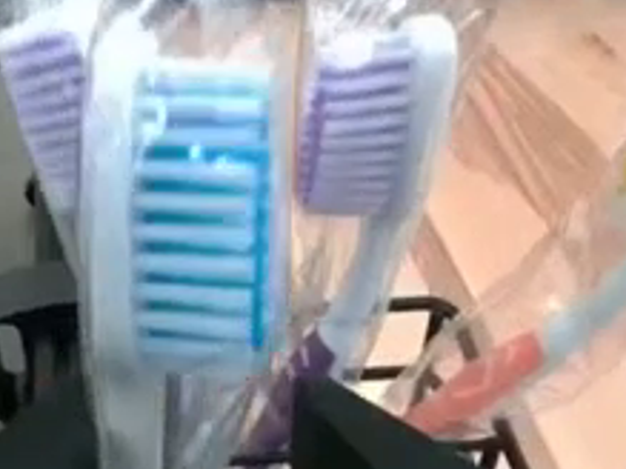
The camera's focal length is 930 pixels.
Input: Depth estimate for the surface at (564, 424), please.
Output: I'd estimate 32.3cm.
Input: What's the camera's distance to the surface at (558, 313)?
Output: It's roughly 16.3cm from the lens.
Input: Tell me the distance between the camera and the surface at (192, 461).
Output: Depth: 10.4cm.
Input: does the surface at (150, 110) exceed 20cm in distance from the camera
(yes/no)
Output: No
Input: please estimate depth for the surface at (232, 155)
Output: Around 8.9cm.
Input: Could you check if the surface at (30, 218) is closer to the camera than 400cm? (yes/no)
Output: Yes
